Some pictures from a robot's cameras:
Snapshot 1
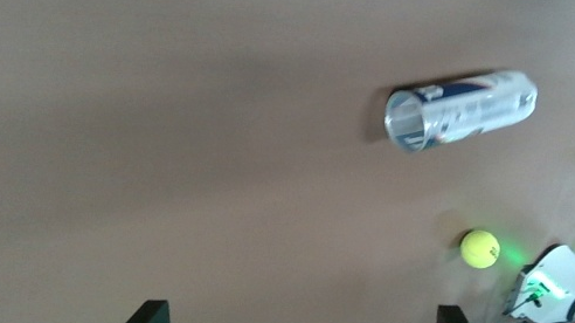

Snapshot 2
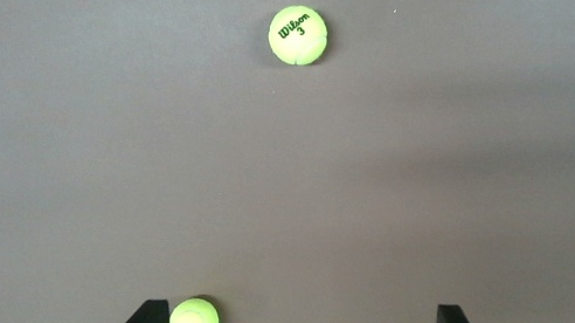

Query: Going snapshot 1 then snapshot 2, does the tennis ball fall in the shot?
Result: no
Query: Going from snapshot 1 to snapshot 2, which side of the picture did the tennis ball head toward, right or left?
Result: left
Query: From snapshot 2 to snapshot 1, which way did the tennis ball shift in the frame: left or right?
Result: right
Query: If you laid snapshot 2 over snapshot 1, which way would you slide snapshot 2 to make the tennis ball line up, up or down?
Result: down
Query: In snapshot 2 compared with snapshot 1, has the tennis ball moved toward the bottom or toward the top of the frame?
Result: toward the top
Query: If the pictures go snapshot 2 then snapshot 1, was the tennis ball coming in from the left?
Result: yes
